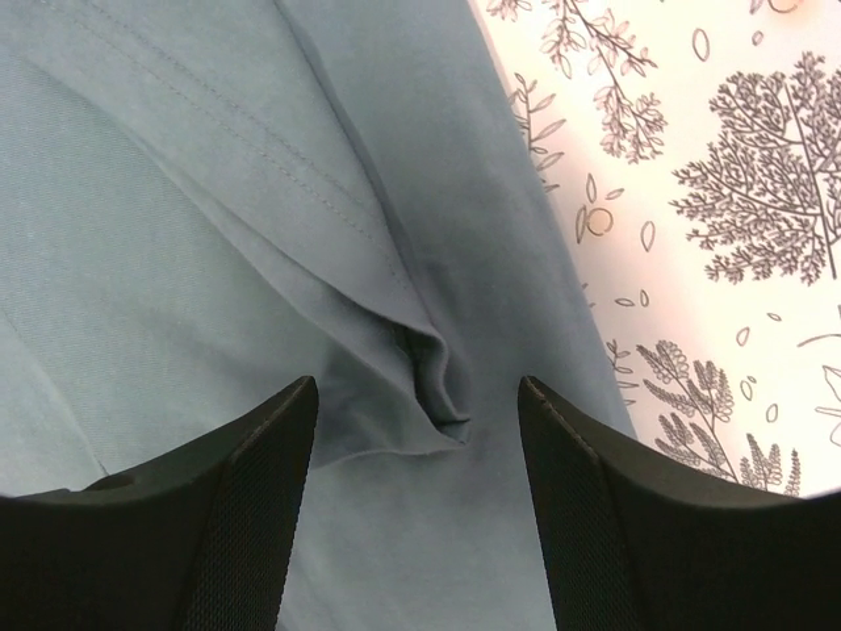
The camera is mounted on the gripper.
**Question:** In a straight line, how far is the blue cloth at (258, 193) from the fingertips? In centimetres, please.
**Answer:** The separation between the fingertips and the blue cloth at (258, 193) measures 7.1 cm.

